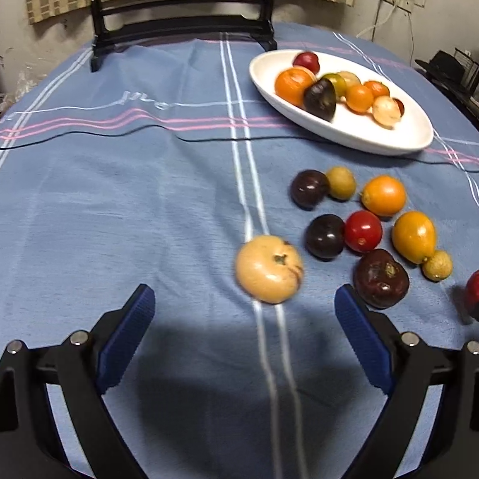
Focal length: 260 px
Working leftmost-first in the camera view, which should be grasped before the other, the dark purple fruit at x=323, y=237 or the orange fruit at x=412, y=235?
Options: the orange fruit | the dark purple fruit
the dark purple fruit
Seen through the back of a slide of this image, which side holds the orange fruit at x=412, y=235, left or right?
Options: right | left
left
